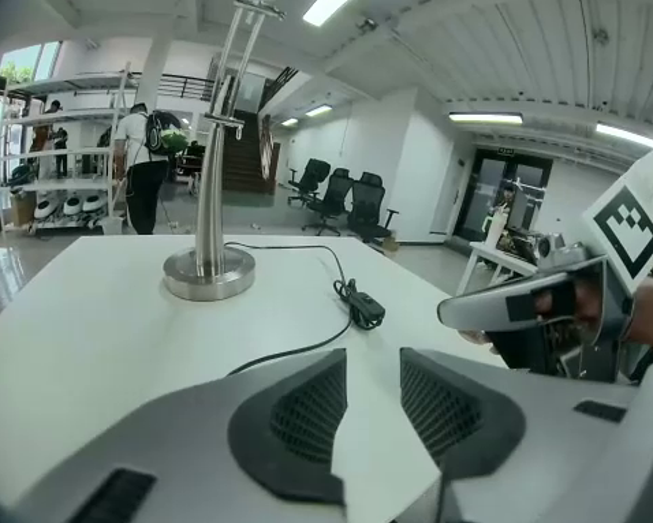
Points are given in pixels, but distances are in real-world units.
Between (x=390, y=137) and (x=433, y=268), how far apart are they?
2.345 meters

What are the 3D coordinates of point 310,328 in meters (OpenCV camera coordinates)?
(-0.023, 0.090, 0.273)

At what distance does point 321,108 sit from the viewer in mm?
3900

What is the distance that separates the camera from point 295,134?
6.070 m

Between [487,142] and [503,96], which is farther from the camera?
[487,142]

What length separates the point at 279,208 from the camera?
4.193 metres

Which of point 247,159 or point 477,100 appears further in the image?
point 247,159

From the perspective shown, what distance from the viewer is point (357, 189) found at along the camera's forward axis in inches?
105.50

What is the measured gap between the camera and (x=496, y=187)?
3426 mm

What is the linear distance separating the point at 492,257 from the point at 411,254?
229.5 centimetres

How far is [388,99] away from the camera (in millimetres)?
2948

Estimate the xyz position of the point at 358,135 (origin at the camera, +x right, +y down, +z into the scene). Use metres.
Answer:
(0.565, -2.540, 3.694)

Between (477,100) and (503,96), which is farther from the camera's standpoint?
(477,100)

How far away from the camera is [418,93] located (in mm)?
2488

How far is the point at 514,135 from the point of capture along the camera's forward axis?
2.544m

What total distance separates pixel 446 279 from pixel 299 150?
5.585 metres

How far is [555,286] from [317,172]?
457.6cm

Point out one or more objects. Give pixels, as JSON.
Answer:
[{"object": "smooth white table", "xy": [84, 329]}]
